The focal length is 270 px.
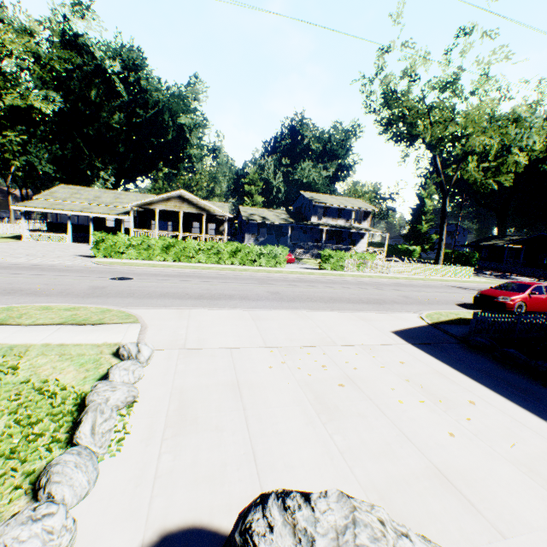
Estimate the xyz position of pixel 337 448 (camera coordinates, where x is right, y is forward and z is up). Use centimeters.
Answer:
(94, 406, -259)

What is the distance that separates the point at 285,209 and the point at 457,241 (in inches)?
2032

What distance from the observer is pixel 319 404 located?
507 centimetres

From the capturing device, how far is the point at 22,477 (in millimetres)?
3195

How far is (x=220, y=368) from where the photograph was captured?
6043 millimetres

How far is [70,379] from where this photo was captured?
5.19 m

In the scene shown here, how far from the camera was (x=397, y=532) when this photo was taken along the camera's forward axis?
79.3 inches

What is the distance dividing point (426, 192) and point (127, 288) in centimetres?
6685

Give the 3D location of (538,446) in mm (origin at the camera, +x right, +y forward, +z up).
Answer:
(4347, 4480, -2835)

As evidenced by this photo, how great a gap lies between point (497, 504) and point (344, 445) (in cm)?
188

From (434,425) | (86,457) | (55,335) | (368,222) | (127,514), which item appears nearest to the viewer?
(127,514)

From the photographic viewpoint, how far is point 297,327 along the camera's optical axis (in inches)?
354

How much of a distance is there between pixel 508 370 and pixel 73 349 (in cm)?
1085

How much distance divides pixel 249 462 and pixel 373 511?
6.86 feet

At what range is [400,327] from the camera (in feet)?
32.6

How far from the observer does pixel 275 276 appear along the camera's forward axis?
1959 centimetres

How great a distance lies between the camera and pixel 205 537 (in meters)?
2.74

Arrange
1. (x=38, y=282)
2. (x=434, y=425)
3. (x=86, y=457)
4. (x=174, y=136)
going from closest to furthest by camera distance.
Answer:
(x=86, y=457) → (x=434, y=425) → (x=38, y=282) → (x=174, y=136)

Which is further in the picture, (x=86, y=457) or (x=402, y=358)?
(x=402, y=358)

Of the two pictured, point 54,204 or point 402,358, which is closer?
point 402,358

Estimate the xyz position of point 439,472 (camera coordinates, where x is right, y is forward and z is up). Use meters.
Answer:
(2.31, 3.79, -2.76)

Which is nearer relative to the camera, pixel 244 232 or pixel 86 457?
pixel 86 457

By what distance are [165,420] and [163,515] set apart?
5.03 ft
